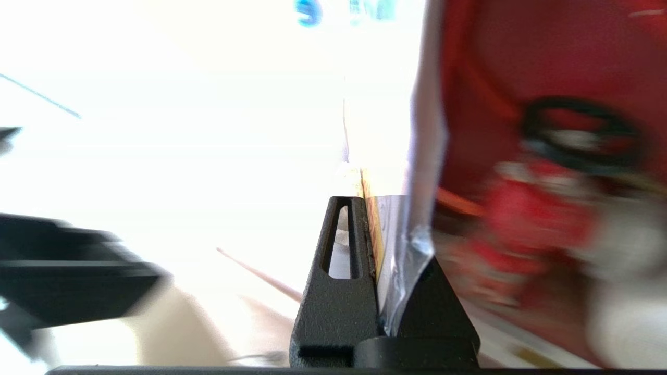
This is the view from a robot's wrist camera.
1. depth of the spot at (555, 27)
38.1 cm.
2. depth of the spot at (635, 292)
40.2 cm.
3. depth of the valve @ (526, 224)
39.2 cm.
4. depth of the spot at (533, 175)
38.7 cm.
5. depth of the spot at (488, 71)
43.1 cm.
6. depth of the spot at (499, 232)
43.6 cm.
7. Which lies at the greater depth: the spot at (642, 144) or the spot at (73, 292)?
The spot at (642, 144).
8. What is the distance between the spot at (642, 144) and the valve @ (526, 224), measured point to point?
14.9 cm.
